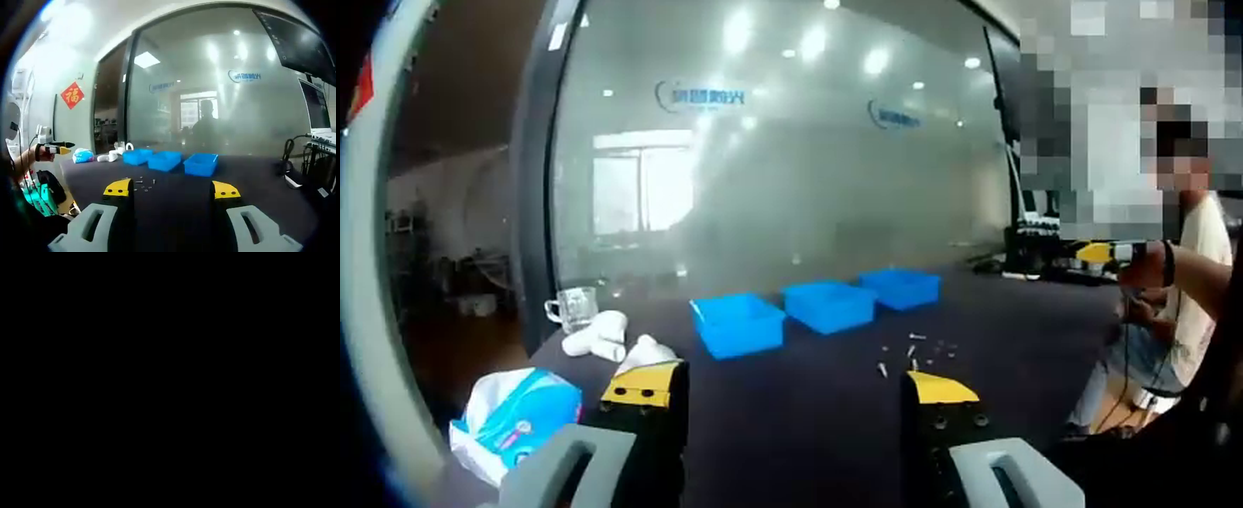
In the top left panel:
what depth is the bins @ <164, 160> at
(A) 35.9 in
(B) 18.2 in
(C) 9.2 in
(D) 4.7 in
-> B
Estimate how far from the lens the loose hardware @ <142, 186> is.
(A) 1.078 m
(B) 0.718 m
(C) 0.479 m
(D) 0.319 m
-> D
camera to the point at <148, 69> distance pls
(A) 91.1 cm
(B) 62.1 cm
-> A
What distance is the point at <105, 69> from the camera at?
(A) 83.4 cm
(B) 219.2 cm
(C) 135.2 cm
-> C
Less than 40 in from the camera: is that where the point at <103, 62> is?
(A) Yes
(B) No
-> B
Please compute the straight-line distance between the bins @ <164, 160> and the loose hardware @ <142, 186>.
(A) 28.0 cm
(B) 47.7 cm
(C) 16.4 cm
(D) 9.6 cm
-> C
